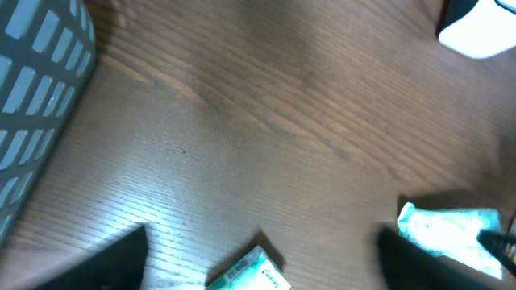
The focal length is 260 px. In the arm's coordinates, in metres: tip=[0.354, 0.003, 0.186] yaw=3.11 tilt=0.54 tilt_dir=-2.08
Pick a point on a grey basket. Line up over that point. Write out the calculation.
Grey basket: at (47, 32)
Where the gripper would land: (209, 178)
Gap right in the image ≈ -0.100 m
Gap up in the image ≈ 0.096 m
Image right, in the arm's axes = (cos(yaw), sin(yaw)) = (cos(3.11), sin(3.11)) = (-1.000, 0.032)
Image up, in the arm's axes = (-sin(yaw), cos(yaw)) = (-0.032, -1.000)
Move = gap right × image right + gap up × image up = -0.100 × (-1.000, 0.032) + 0.096 × (-0.032, -1.000) = (0.097, -0.099) m
New position = tip + move = (0.354, 0.003) + (0.097, -0.099) = (0.451, -0.096) m
Length of the move = √(0.097² + (-0.099)²) = 0.139 m
Already lined up (within 0.02 m)? 0.139 ≥ 0.02, so no
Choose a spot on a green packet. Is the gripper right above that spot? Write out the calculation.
Green packet: at (253, 274)
Where the gripper would land: (209, 178)
Gap right in the image ≈ 0.043 m
Gap up in the image ≈ -0.096 m
Image right, in the arm's axes = (cos(yaw), sin(yaw)) = (cos(3.11), sin(3.11)) = (-1.000, 0.032)
Image up, in the arm's axes = (-sin(yaw), cos(yaw)) = (-0.032, -1.000)
Move = gap right × image right + gap up × image up = 0.043 × (-1.000, 0.032) + (-0.096) × (-0.032, -1.000) = (-0.040, 0.097) m
New position = tip + move = (0.354, 0.003) + (-0.040, 0.097) = (0.314, 0.100) m
Length of the move = √((-0.040)² + 0.097²) = 0.105 m
Lined up (within 0.02 m)? 0.105 ≥ 0.02, so no
